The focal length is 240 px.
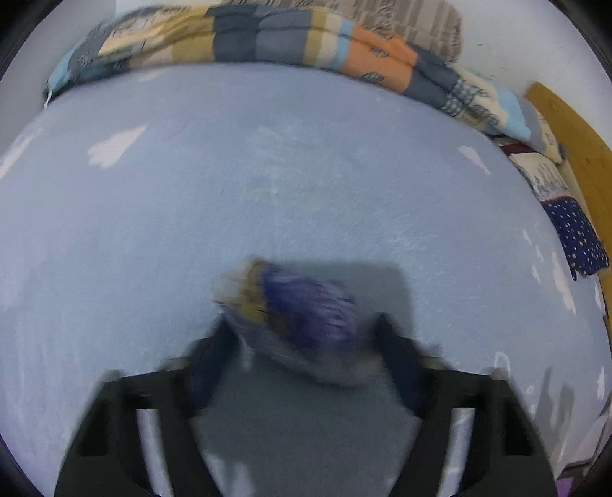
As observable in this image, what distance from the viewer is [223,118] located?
22.1cm

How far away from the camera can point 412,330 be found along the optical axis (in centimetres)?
13.3

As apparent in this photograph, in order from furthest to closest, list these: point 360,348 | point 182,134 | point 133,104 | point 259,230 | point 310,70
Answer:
point 310,70, point 133,104, point 182,134, point 259,230, point 360,348

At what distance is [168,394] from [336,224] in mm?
145

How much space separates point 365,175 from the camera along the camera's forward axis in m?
0.21

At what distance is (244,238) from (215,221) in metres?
0.02

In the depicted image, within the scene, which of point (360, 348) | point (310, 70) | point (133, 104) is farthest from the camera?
point (310, 70)

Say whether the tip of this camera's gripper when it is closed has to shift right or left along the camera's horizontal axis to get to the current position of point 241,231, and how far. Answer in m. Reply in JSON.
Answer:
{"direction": "left", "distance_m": 0.041}

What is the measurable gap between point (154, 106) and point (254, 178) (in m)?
0.22

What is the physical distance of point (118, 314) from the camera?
100 millimetres

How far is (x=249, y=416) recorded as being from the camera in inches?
3.61

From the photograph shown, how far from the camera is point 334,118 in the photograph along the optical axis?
10.51 inches

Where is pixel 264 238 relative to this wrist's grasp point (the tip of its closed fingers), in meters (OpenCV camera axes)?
(-0.026, -0.045, 0.017)

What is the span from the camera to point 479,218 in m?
0.23

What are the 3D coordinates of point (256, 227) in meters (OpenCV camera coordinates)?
(-0.032, -0.018, 0.151)

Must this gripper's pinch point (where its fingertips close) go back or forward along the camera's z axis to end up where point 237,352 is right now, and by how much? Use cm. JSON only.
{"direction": "back", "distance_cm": 2.3}

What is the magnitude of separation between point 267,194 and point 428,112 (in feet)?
1.64

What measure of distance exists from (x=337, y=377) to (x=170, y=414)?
0.08 m

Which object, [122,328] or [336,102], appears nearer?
[122,328]

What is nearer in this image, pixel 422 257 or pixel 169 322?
pixel 169 322

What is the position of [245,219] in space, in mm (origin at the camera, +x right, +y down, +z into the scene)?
(-40, -23, 152)

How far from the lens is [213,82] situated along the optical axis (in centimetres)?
28.7

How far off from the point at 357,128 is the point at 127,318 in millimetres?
306

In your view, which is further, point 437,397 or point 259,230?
point 259,230

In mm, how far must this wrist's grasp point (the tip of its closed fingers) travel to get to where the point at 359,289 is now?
37

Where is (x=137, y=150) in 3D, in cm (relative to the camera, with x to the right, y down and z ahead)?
(-16.6, -10.3, 17.1)

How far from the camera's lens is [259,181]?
17.5cm
